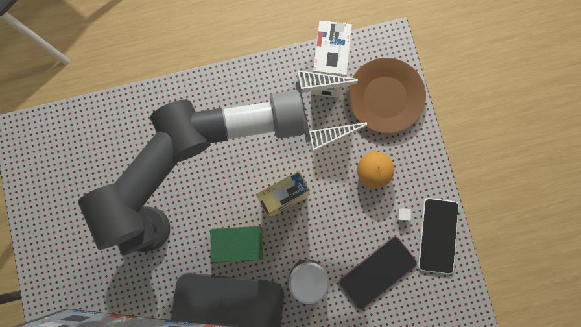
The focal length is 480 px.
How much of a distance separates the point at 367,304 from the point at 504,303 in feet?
3.370

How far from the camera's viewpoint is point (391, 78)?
40.68 inches

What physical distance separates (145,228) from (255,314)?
28.0cm

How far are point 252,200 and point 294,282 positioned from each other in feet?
0.686

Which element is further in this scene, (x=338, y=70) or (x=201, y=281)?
(x=201, y=281)

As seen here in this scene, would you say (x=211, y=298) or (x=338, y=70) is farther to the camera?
(x=211, y=298)

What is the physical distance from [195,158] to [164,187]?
0.089 meters

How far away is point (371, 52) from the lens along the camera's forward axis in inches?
41.17

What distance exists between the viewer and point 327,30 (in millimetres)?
893

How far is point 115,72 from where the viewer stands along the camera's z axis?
1.885 m

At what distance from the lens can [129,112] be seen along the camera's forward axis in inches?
40.67

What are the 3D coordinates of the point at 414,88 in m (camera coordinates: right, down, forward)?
(0.263, -0.159, 1.021)

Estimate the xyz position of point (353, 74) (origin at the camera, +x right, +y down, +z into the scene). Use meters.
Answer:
(0.135, -0.192, 1.040)

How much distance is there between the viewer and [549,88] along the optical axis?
1859mm

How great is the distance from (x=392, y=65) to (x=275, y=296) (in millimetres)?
538

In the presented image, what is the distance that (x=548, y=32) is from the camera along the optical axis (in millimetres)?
1890

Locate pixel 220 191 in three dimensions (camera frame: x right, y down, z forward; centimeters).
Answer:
(-14.7, 5.8, 100.8)

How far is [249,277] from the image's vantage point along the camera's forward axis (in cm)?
98.3

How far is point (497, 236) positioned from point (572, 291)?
0.326m

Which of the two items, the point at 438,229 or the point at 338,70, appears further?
the point at 438,229

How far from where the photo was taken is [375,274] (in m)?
0.973
